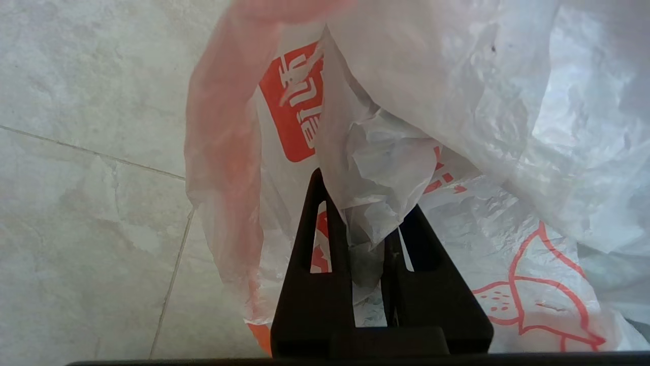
From where this photo was taken, how far away is point [80, 248]?
14.8in
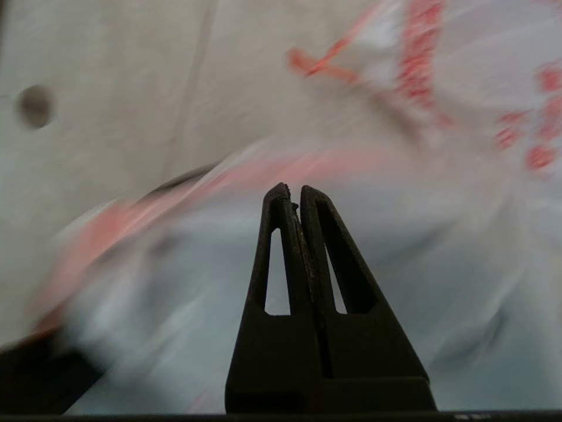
From where this photo was taken, how far away is point [463, 47]?
12.9in
